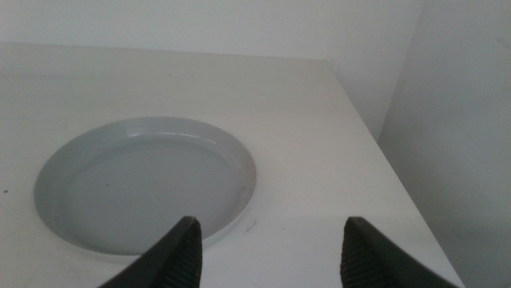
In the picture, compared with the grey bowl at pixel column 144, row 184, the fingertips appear lower.
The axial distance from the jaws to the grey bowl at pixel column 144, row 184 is 199 millimetres.
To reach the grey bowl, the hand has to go left.
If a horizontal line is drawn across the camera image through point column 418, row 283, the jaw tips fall above it.
